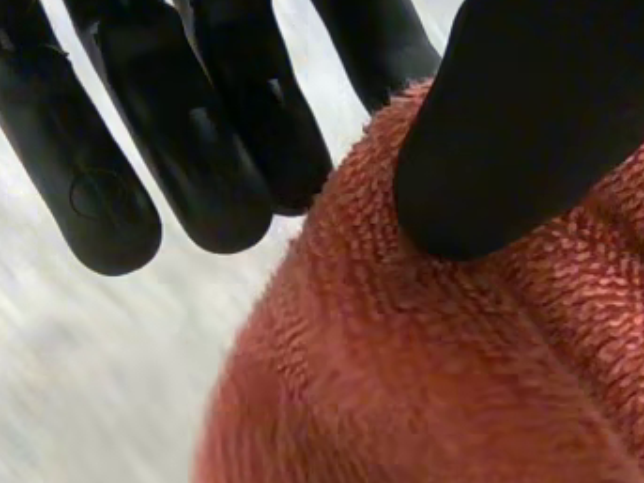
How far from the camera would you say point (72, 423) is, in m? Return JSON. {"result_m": 0.618}
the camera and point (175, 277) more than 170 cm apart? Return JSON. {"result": false}
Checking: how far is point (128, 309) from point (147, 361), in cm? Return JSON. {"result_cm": 5.5}
